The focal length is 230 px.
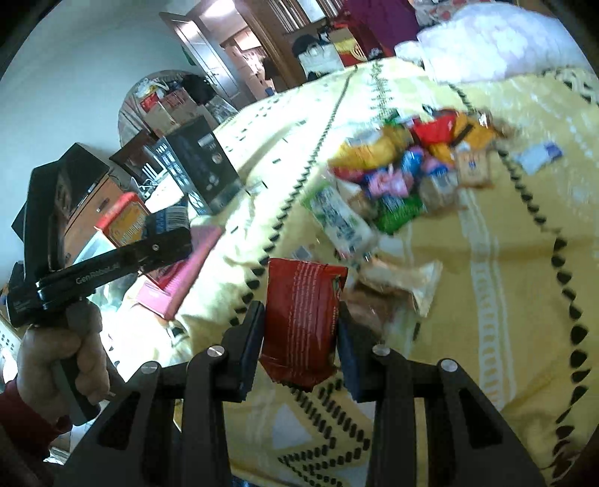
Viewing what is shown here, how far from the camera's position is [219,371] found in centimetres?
6.9

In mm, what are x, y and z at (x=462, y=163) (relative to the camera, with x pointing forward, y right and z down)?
(202, 188, -99)

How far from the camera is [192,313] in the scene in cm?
28.0

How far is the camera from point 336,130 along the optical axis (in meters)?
0.444

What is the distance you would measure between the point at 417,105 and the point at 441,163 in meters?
0.264

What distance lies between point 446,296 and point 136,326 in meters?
0.426

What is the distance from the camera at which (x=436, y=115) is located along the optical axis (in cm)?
30.5

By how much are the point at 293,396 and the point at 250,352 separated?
0.103 m

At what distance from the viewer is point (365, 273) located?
184mm

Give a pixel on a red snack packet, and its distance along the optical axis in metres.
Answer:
(301, 318), 0.106 metres

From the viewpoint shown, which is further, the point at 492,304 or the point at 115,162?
the point at 115,162

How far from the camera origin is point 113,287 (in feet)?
1.130

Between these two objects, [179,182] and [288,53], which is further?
[288,53]

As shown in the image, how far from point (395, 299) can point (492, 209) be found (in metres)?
0.146

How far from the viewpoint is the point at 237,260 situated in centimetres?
30.7

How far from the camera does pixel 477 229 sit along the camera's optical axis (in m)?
0.170

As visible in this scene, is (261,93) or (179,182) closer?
(179,182)

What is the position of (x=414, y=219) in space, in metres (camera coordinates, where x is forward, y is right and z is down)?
(0.217, 0.120, -0.032)
